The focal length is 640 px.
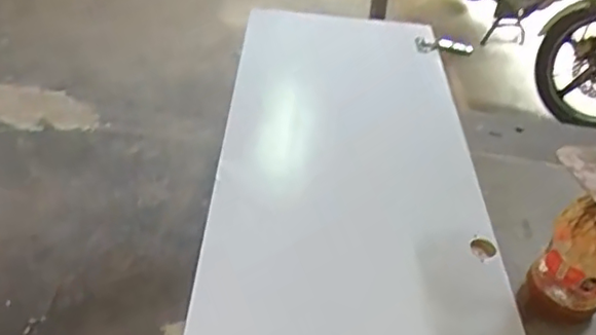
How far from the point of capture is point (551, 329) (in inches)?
30.98

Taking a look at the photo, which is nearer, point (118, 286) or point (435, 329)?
point (435, 329)

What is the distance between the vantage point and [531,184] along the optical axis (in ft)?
3.156

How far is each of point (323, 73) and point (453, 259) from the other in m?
0.519

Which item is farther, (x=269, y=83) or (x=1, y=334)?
(x=1, y=334)

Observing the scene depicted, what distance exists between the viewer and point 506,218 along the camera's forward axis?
92.9cm

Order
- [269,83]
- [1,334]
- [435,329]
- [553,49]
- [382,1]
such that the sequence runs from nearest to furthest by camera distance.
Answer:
[435,329]
[269,83]
[382,1]
[1,334]
[553,49]

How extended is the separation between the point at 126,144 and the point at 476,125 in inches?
56.54

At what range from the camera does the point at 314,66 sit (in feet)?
4.044

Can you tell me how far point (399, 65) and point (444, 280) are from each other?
54.7 cm

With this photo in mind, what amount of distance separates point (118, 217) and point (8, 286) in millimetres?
387

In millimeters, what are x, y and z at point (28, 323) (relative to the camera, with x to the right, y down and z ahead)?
(-702, 405, 1655)

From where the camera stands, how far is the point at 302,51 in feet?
4.057

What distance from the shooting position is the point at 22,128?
2.255 metres

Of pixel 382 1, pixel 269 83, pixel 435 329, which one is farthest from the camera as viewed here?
pixel 382 1

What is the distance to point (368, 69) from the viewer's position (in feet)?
4.140

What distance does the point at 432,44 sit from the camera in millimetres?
1305

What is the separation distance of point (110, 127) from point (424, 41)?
1.363m

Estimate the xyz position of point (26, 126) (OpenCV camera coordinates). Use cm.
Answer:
(-96.9, -14.5, 226.5)

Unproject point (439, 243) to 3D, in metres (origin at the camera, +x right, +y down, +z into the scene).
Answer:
(0.193, 0.103, 0.869)

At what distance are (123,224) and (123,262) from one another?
213mm

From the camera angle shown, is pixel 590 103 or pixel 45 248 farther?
pixel 590 103

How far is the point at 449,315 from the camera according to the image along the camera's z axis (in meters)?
0.788
